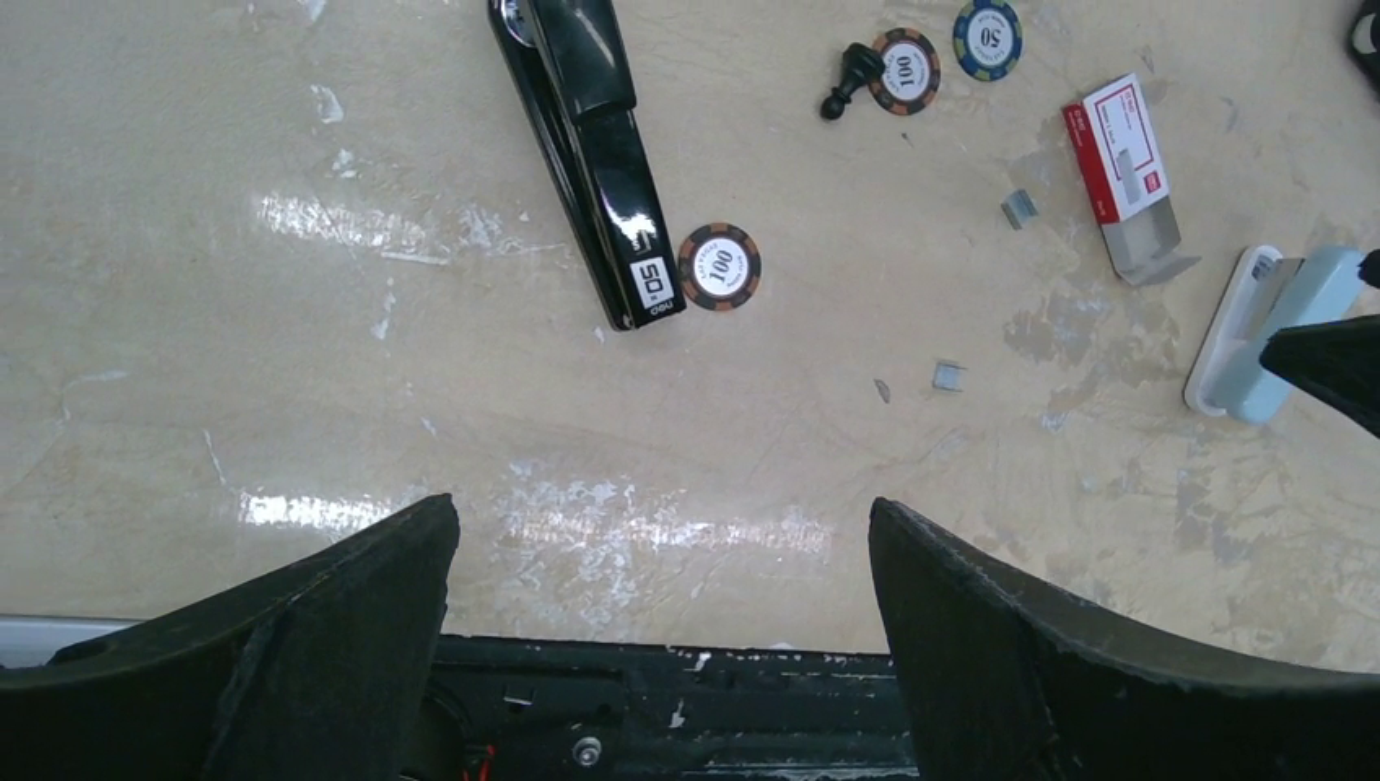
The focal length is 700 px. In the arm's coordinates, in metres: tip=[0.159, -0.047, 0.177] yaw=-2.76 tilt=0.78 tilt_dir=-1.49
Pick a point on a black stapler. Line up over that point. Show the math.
Black stapler: pixel (558, 36)
Where the gripper would land: (570, 410)
Offset right in the image ≈ -0.010 m
Offset up in the image ≈ 0.133 m
Image right, in the arm's axes = (cos(yaw), sin(yaw)) = (cos(-2.76), sin(-2.76)) = (-0.928, -0.372)
Image up, in the arm's axes = (-sin(yaw), cos(yaw)) = (0.372, -0.928)
Move = offset right × image right + offset up × image up = -0.010 × (-0.928, -0.372) + 0.133 × (0.372, -0.928) = (0.059, -0.120) m
New position = tip + move = (0.159, -0.047) + (0.059, -0.120) = (0.218, -0.167) m
Distance to move = √(0.059² + (-0.120)²) = 0.134 m
Already lined up (within 0.02 m)? 0.134 ≥ 0.02, so no
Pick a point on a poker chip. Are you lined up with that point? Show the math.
Poker chip: pixel (721, 259)
Where the gripper would land: (570, 410)
Offset right in the image ≈ 0.068 m
Offset up in the image ≈ 0.068 m
Image right, in the arm's axes = (cos(yaw), sin(yaw)) = (cos(-2.76), sin(-2.76)) = (-0.928, -0.372)
Image up, in the arm's axes = (-sin(yaw), cos(yaw)) = (0.372, -0.928)
Move = offset right × image right + offset up × image up = 0.068 × (-0.928, -0.372) + 0.068 × (0.372, -0.928) = (-0.038, -0.088) m
New position = tip + move = (0.159, -0.047) + (-0.038, -0.088) = (0.121, -0.135) m
Distance to move = √((-0.038)² + (-0.088)²) = 0.096 m
Lined up (within 0.02 m)? 0.096 ≥ 0.02, so no
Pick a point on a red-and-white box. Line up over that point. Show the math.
Red-and-white box: pixel (1109, 117)
Where the gripper would land: (570, 410)
Offset right in the image ≈ 0.275 m
Offset up in the image ≈ 0.145 m
Image right, in the arm's axes = (cos(yaw), sin(yaw)) = (cos(-2.76), sin(-2.76)) = (-0.928, -0.372)
Image up, in the arm's axes = (-sin(yaw), cos(yaw)) = (0.372, -0.928)
Move = offset right × image right + offset up × image up = 0.275 × (-0.928, -0.372) + 0.145 × (0.372, -0.928) = (-0.201, -0.237) m
New position = tip + move = (0.159, -0.047) + (-0.201, -0.237) = (-0.042, -0.284) m
Distance to move = √((-0.201)² + (-0.237)²) = 0.311 m
Already lined up (within 0.02 m)? 0.311 ≥ 0.02, so no
